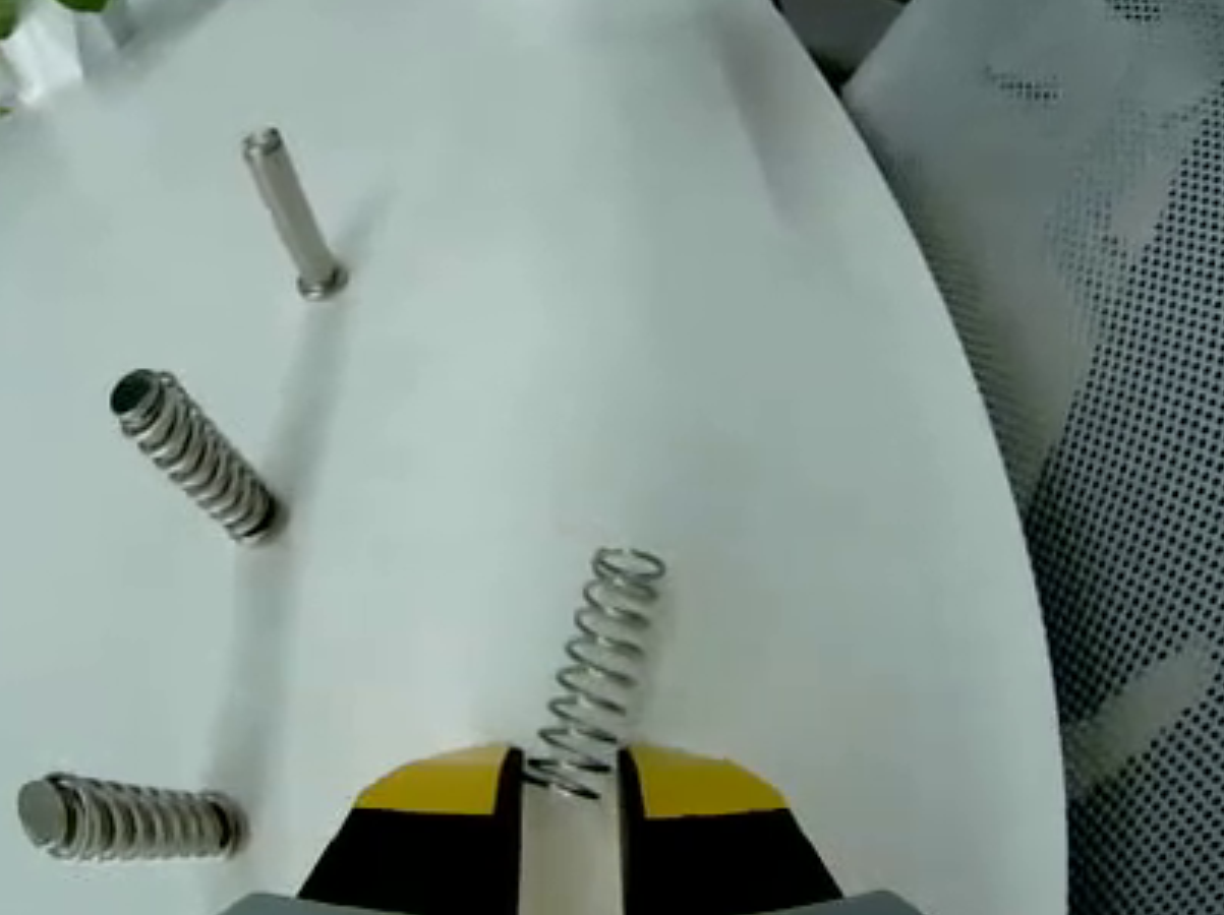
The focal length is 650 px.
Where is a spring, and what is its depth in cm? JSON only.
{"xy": [599, 681], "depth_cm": 13.1}
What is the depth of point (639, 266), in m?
0.187
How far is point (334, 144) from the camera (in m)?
0.236
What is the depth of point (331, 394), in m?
0.172
